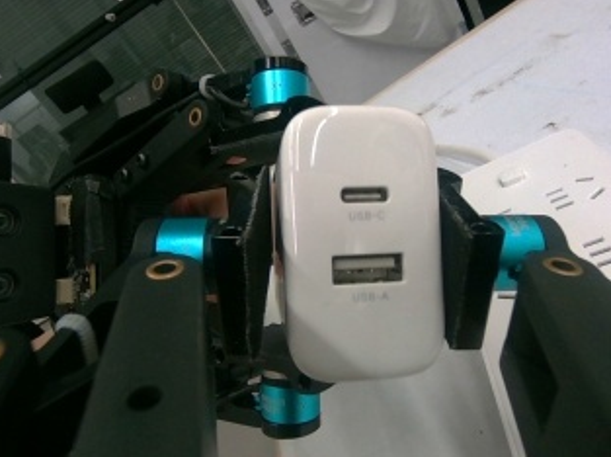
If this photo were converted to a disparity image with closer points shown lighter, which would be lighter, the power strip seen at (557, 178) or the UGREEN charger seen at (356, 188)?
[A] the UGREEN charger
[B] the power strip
[A] the UGREEN charger
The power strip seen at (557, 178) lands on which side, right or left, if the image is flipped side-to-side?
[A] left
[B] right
[A] left
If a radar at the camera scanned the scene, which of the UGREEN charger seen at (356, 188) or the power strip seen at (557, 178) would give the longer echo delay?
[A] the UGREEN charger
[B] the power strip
[B] the power strip
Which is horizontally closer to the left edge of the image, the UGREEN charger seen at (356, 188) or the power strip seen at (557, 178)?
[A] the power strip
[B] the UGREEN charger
[B] the UGREEN charger
